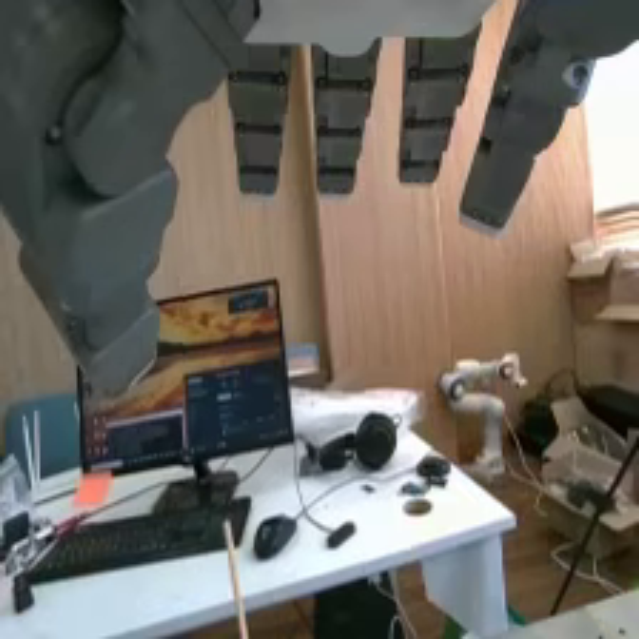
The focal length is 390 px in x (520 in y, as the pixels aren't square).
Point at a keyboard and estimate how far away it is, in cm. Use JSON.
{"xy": [89, 549], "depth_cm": 81.0}
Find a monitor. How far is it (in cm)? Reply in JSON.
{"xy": [215, 383], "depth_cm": 98.0}
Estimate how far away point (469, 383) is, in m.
2.474
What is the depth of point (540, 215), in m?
2.826
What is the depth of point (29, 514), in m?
0.981
